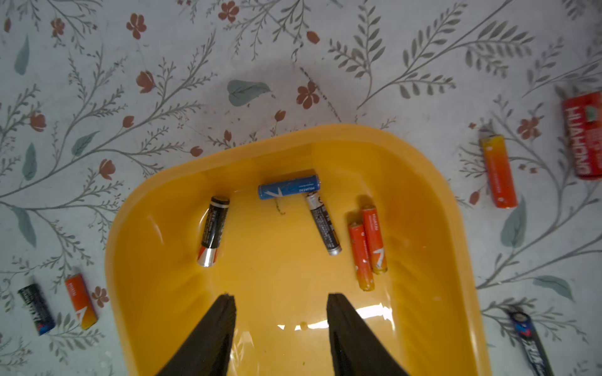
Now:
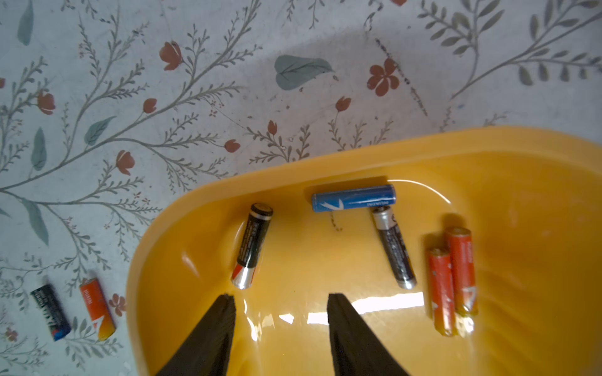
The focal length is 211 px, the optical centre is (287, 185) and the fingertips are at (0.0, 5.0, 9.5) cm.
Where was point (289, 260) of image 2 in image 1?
[245, 241]
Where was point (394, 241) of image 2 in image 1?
[321, 218]
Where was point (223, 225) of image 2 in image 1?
[190, 215]
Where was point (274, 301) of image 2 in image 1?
[235, 277]
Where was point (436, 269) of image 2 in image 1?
[354, 238]
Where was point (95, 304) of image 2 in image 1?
[79, 296]
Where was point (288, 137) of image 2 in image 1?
[240, 142]
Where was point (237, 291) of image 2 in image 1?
[204, 272]
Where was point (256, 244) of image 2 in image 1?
[216, 228]
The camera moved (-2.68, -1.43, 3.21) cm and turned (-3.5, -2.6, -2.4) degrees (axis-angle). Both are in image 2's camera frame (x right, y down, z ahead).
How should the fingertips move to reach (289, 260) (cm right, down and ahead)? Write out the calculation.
In image 1: (245, 241)
Lens distortion: small
Corrected for the turn = (245, 241) rotated by (3.5, 2.6, 2.4) degrees = (253, 225)
Shift in x = 253 - 289 = -36 px
Pixels from centre = 253 - 287 = -34 px
Depth = (focal length * move right - pixels from centre * move ahead) / shift = (211 * (-2.68) - (-34) * 3.21) / (-36) = (-565.48 - (-109.14)) / (-36) = -456.34 / (-36) = 12.7 cm
Right of the camera ~ 0.2 cm
Down from the camera ~ 4.2 cm
From the fingertips = (right, down, depth) - fingertips = (0.2, 4.2, 12.7) - (0.0, 5.0, 9.5) = (0.2, -0.8, 3.2) cm
If I closed now, would that point be between the fingertips? no
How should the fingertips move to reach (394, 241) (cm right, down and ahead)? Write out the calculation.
In image 1: (321, 218)
Lens distortion: small
Corrected for the turn = (321, 218) rotated by (3.5, 2.6, 2.4) degrees = (329, 207)
Shift in x = 329 - 394 = -65 px
Pixels from centre = 329 - 287 = 42 px
Depth = (focal length * move right - pixels from centre * move ahead) / shift = (211 * (-2.68) - 42 * 3.21) / (-65) = (-565.48 - 134.82) / (-65) = -700.3 / (-65) = 10.8 cm
Right of the camera ~ 5.5 cm
Down from the camera ~ 2.7 cm
From the fingertips = (right, down, depth) - fingertips = (5.5, 2.7, 10.8) - (0.0, 5.0, 9.5) = (5.5, -2.3, 1.3) cm
If I closed now, would that point be between the fingertips? no
